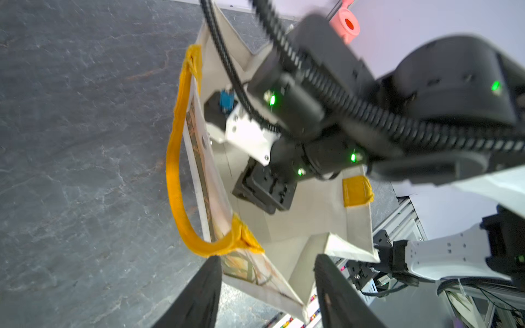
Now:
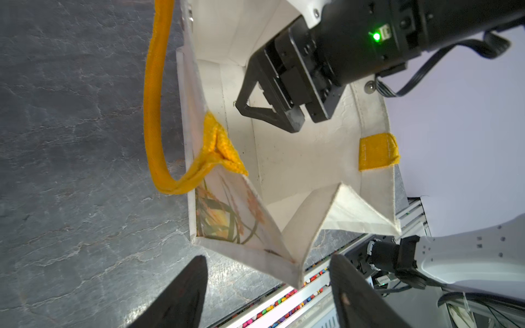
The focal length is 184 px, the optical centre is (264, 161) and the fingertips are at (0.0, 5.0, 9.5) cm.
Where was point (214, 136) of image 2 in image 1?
[239, 231]
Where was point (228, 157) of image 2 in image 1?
[250, 244]
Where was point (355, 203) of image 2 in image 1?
[342, 244]
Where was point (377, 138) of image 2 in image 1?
[355, 180]
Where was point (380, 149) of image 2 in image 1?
[358, 189]
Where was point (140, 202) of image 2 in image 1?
[165, 252]
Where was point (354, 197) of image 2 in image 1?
[340, 241]
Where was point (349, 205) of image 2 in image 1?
[338, 247]
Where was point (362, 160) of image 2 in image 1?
[346, 198]
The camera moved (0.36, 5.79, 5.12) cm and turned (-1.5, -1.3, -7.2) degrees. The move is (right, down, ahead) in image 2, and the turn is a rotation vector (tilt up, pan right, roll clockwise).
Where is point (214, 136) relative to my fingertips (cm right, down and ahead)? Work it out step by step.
In image 1: (239, 231)
Lens distortion: small, but non-square pixels can throw off triangulation
Depth ≈ 9.4 cm
Right of the camera = (x - centre x) × depth / focal length = (214 - 264) × 9.4 / 184 = -2.6 cm
Down from the camera = (y - centre y) × depth / focal length = (136 - 161) × 9.4 / 184 = -1.3 cm
Offset = (right, down, depth) - fingertips = (-2.6, -1.3, 9.4) - (0.0, 5.0, 9.5) = (-2.6, -6.3, -0.1) cm
Would the fingertips close on that exact spot? no
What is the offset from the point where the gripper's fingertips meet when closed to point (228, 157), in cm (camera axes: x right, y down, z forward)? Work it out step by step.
In image 1: (250, 244)
Lens distortion: small, but non-square pixels can throw off triangulation
Depth ≈ 9.5 cm
Right of the camera = (x - centre x) × depth / focal length = (228 - 264) × 9.5 / 184 = -1.9 cm
Down from the camera = (y - centre y) × depth / focal length = (157 - 161) × 9.5 / 184 = -0.2 cm
Offset = (right, down, depth) - fingertips = (-1.9, -0.2, 9.5) - (0.0, 5.0, 9.5) = (-1.9, -5.2, 0.0) cm
Would the fingertips close on that exact spot? no
